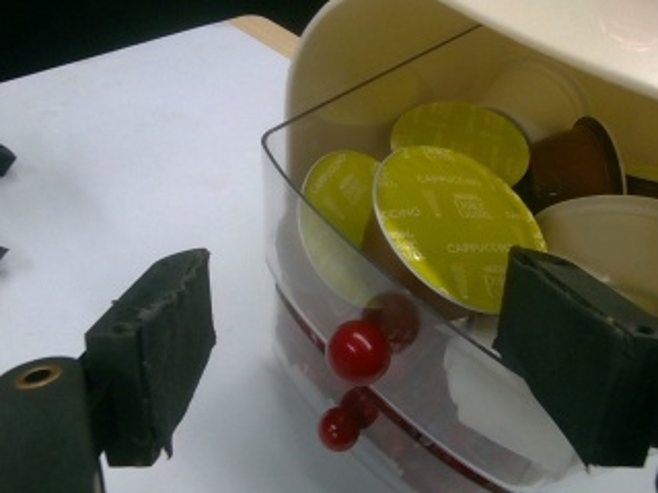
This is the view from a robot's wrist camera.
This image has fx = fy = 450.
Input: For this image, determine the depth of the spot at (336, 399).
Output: Approx. 209 millimetres
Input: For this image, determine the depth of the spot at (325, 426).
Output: Approx. 183 millimetres
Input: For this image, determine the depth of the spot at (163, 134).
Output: Approx. 382 millimetres
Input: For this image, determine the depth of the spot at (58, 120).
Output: Approx. 377 millimetres
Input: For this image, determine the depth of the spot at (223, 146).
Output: Approx. 382 millimetres
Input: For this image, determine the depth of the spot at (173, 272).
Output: Approx. 84 millimetres
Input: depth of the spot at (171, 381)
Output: Approx. 73 millimetres
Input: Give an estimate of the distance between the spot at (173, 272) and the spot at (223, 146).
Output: Approx. 318 millimetres
